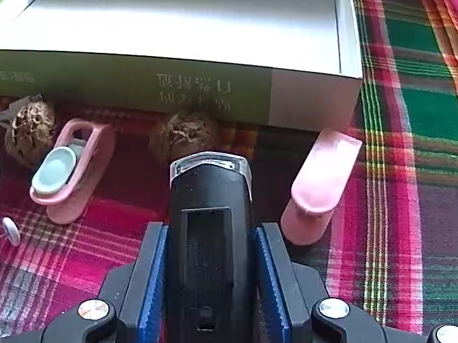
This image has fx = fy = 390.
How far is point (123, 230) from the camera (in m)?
0.153
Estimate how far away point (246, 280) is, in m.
0.101
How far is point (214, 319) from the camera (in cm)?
9.5
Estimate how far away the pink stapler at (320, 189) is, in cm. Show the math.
Real size ≈ 1.7 cm
Opposite edges: (296, 178), (340, 198)
Apparent size = √((340 − 296)² + (198 − 178)²) = 48 px
Depth = focal length × real size ÷ apparent size = 390 × 1.7 ÷ 48 = 13.8 cm
